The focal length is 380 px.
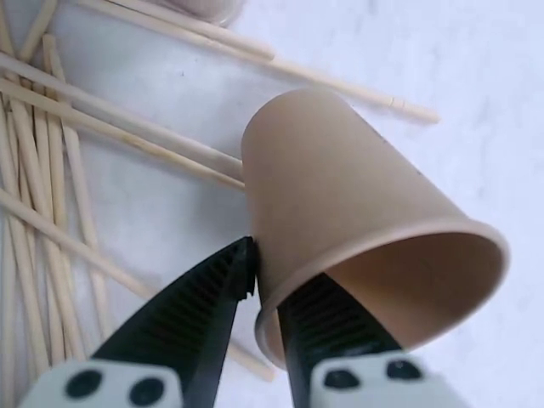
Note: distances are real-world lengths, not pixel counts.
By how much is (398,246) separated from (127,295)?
0.129 meters

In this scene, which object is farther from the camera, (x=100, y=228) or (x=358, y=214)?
(x=100, y=228)

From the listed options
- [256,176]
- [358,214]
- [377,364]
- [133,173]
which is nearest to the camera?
[377,364]

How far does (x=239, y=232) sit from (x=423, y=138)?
106 mm

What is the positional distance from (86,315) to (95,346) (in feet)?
0.052

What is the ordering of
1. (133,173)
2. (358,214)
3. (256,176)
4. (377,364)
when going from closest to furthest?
(377,364) → (358,214) → (256,176) → (133,173)

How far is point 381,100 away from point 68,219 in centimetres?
16.5

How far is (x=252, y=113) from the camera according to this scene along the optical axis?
0.191 meters

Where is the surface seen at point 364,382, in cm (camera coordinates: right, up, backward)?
(1.6, -3.4, -7.3)

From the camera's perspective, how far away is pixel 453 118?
0.199 m

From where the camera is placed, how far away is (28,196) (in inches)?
7.11

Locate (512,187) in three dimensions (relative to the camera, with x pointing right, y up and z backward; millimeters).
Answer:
(122, 9, -202)

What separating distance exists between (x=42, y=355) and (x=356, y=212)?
0.170 meters

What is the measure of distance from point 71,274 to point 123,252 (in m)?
0.026

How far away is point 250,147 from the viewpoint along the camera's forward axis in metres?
0.158

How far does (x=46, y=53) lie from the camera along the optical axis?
18.0 centimetres

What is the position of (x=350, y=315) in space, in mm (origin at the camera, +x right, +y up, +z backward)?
(18, -29, -99)

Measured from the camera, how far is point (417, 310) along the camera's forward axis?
0.490 ft

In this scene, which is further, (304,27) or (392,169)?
(304,27)

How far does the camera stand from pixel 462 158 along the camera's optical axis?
20.0 centimetres

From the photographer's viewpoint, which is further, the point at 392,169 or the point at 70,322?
the point at 70,322

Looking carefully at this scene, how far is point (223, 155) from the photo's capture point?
0.622 ft

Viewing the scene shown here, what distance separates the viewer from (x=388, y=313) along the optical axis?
0.155 m
